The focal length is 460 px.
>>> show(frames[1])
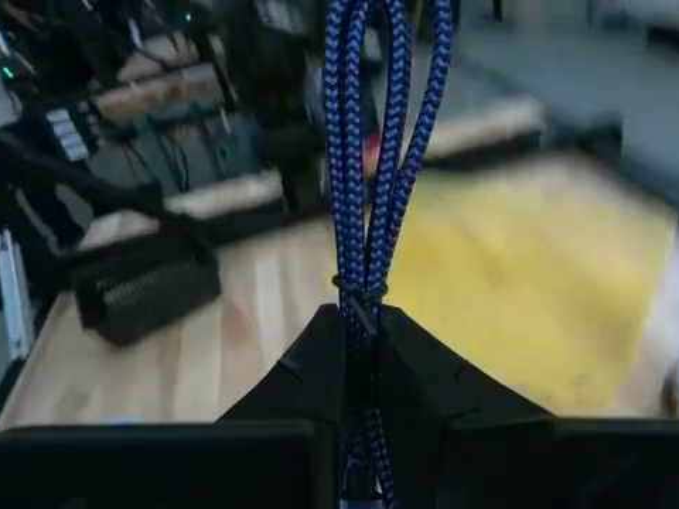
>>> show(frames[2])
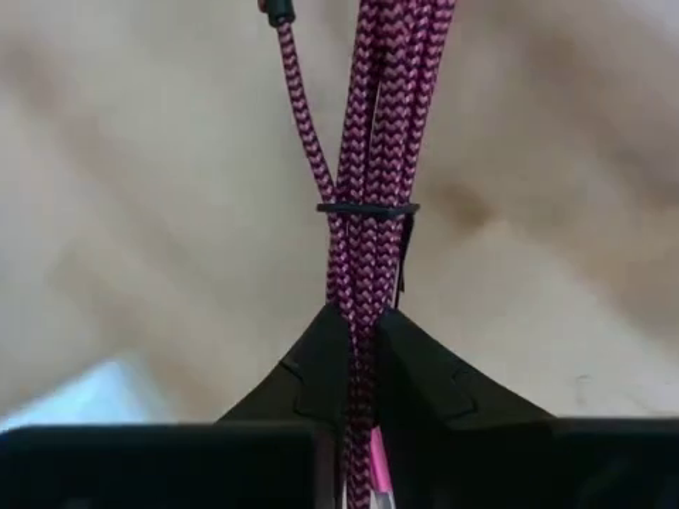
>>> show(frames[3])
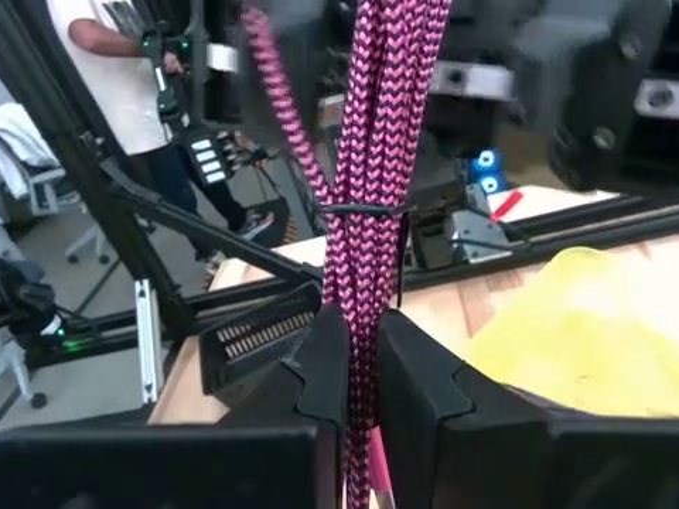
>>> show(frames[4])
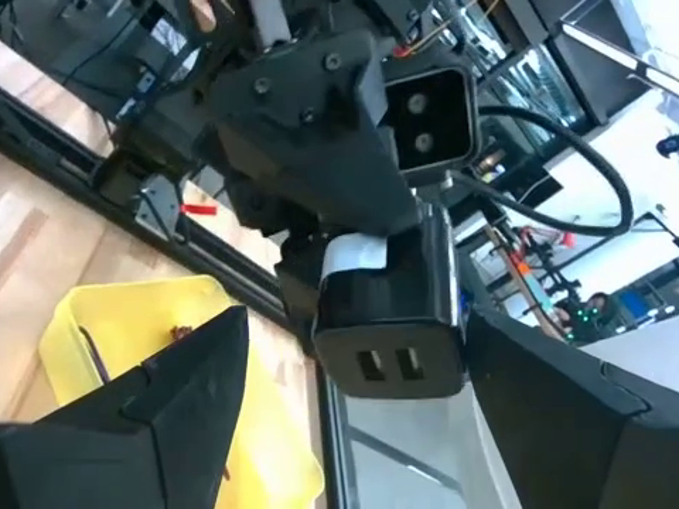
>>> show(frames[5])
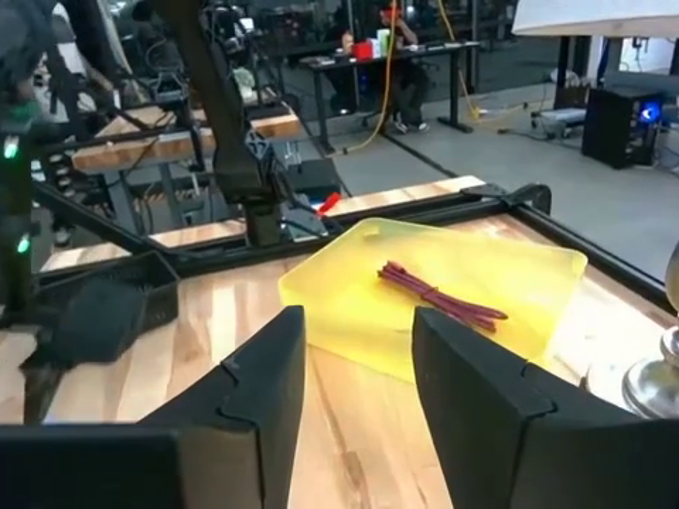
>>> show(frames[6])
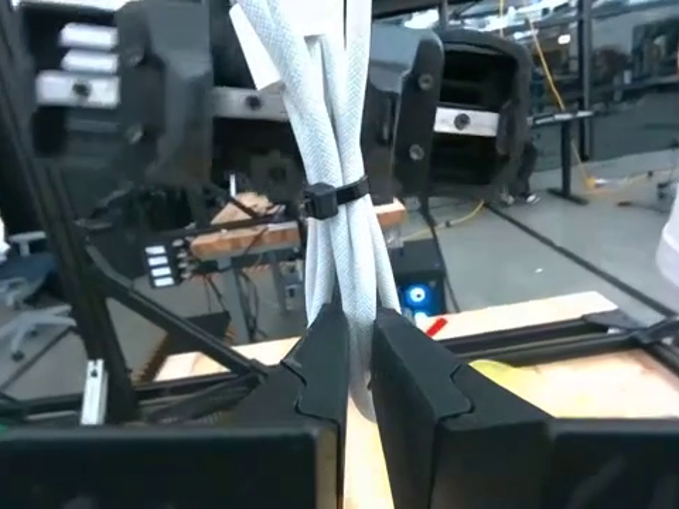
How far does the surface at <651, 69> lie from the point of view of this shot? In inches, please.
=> around 170 inches
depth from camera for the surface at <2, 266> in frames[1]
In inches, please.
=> around 21 inches
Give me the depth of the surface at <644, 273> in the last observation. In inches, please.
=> around 102 inches
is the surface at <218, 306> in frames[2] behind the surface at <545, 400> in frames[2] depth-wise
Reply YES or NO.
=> YES
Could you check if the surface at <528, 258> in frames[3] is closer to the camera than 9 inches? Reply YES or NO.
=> NO
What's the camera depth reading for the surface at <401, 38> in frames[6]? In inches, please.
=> around 6 inches
